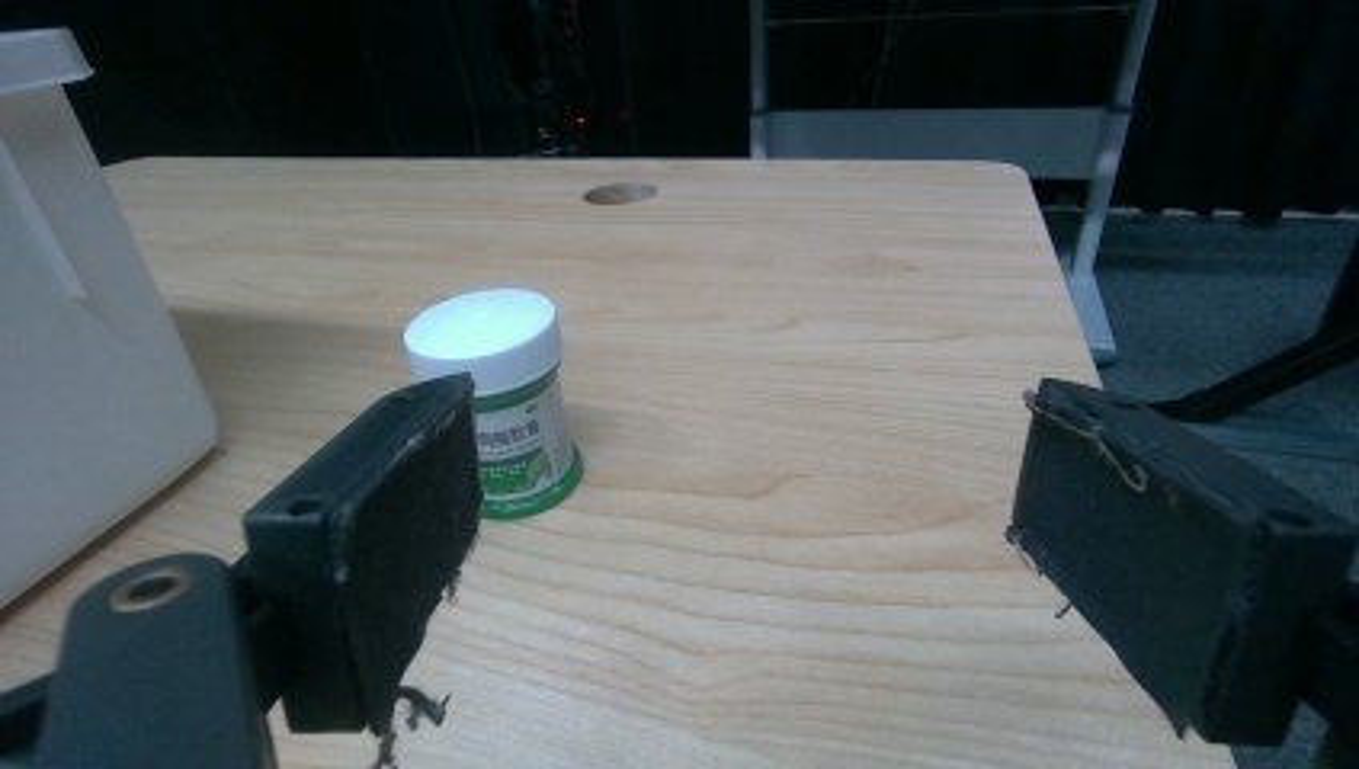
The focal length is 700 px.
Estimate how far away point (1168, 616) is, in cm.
7.1
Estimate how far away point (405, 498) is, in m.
0.073
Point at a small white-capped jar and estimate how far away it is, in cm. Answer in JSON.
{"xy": [495, 398], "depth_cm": 17.8}
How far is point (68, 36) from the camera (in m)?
0.178
